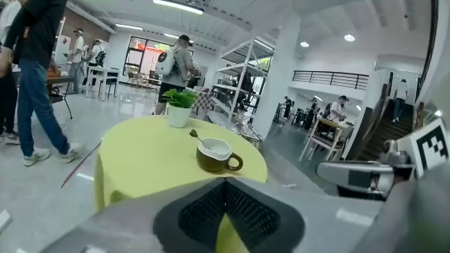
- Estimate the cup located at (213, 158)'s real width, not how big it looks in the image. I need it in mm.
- ~105 mm
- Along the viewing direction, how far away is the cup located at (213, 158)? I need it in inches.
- ~11.4 in
